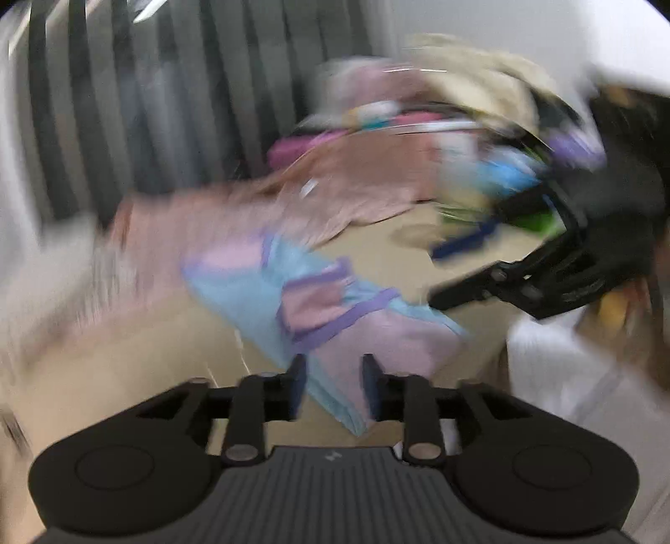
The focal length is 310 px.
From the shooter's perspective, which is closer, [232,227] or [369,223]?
[369,223]

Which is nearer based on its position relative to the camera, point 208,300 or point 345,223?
point 208,300

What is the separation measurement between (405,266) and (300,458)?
0.322 meters

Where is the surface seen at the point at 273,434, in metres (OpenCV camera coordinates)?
(-0.041, 0.103, 0.193)

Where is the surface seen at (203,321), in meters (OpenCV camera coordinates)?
(-0.151, 0.044, 0.339)

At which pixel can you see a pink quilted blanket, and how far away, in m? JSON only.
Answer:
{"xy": [343, 188], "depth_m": 0.669}

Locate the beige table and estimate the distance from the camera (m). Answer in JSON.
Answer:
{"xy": [125, 377], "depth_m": 0.270}

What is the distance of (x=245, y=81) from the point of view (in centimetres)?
80.9

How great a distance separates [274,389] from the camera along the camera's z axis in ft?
0.315

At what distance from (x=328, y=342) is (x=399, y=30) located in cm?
131.3

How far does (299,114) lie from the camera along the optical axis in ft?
3.099

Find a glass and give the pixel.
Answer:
(481, 197)

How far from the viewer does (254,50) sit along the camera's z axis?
78.8 cm

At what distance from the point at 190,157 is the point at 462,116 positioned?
0.770m

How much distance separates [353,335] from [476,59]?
0.906m

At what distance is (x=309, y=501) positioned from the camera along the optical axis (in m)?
0.044

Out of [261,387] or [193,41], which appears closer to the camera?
[261,387]

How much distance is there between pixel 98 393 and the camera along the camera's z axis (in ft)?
0.822

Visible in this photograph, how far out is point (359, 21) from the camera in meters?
0.913

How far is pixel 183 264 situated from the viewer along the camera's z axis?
0.493 metres
